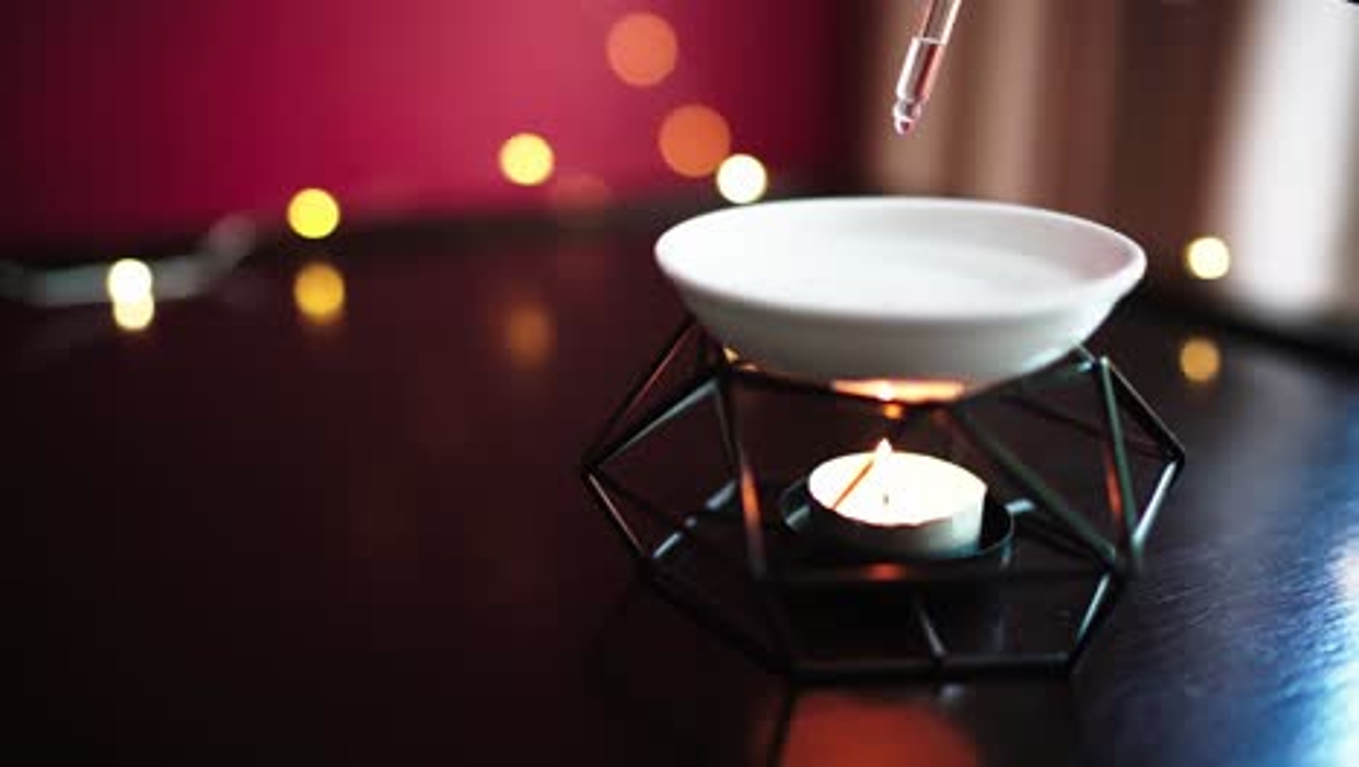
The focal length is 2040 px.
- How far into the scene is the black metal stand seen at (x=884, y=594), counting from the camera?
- 44.5 centimetres.
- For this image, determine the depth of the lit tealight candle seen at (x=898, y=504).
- 44.2 centimetres.
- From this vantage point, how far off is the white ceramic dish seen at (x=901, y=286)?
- 42.2 centimetres.
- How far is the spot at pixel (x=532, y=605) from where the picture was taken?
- 46.1 centimetres.
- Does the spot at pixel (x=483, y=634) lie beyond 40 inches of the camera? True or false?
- False.
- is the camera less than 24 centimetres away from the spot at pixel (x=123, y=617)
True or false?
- False.
